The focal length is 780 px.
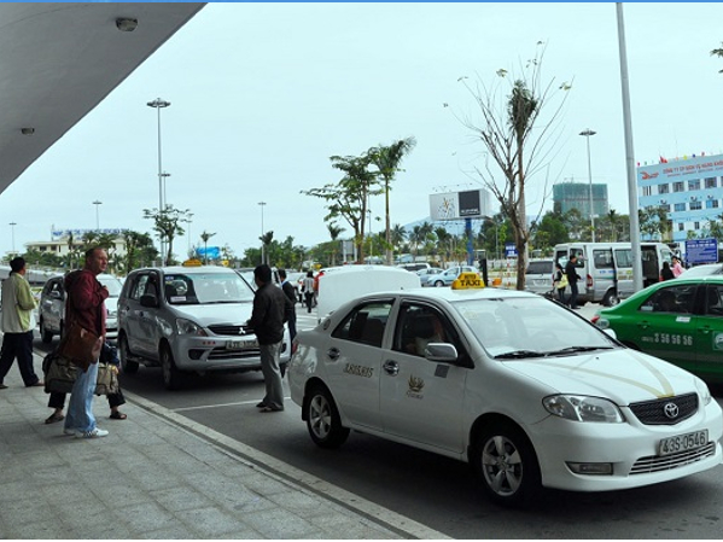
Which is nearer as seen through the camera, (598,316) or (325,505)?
(325,505)

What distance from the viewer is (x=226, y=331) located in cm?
1111

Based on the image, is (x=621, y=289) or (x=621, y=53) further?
(x=621, y=289)

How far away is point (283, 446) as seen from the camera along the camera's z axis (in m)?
7.75

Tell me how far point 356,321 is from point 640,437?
2.90 m

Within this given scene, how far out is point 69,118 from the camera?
16.9m

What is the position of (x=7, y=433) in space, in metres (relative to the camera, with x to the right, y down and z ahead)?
(-3.76, 1.74, 8.46)

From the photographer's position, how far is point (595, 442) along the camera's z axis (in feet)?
16.4

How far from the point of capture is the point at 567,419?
5.08 meters

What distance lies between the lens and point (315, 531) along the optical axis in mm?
4990

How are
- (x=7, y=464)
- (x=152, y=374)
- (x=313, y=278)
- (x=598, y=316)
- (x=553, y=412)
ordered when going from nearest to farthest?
(x=553, y=412) < (x=7, y=464) < (x=598, y=316) < (x=152, y=374) < (x=313, y=278)

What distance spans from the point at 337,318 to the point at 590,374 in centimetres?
274

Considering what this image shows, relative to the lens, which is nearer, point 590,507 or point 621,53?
point 590,507

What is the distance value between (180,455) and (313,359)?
4.90 ft

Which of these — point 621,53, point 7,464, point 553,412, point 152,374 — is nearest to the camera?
point 553,412

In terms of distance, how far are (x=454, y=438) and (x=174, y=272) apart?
307 inches

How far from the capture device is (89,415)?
807cm

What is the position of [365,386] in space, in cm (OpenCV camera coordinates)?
(3, 100, 678)

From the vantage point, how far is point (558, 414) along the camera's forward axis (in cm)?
512

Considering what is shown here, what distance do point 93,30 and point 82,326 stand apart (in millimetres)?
4815

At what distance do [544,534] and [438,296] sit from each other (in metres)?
2.25

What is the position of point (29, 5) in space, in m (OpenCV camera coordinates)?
(-3.84, -3.08, 9.19)

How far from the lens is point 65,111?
16182mm
